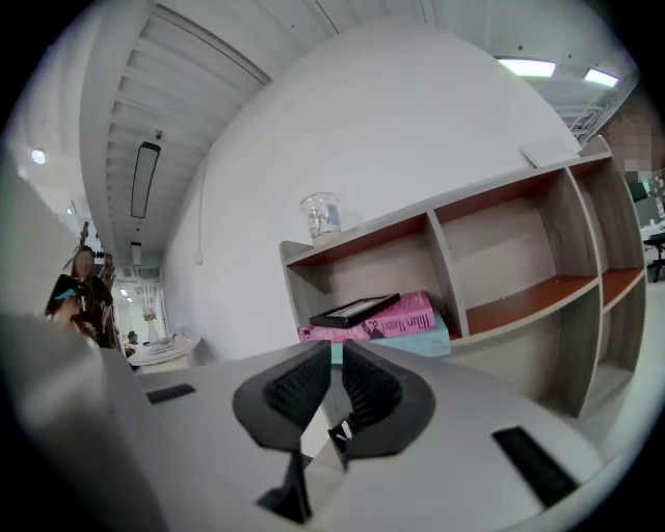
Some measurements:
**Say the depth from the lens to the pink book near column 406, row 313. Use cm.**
about 20.6 cm

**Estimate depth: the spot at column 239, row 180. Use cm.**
about 70.3 cm

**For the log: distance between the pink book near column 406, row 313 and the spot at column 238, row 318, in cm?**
about 75.6 cm

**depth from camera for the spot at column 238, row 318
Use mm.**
about 663 mm

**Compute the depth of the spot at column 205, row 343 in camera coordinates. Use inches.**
about 36.5 in

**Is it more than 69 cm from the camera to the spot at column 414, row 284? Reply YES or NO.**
NO

